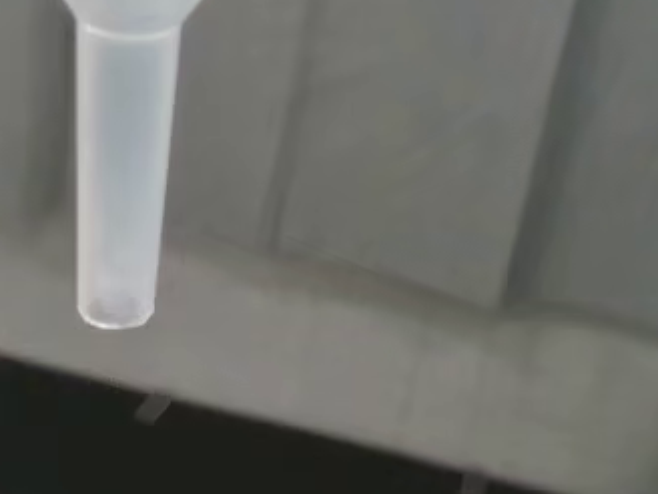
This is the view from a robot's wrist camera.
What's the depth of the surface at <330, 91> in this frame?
3.4 feet
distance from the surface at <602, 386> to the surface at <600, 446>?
0.2 feet
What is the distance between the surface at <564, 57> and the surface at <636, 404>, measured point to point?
1.2 feet
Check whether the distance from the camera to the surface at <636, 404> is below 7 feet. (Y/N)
Y
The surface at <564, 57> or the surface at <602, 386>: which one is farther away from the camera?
the surface at <602, 386>
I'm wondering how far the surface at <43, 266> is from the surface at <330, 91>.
1.3 feet
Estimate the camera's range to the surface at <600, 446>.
4.1 feet
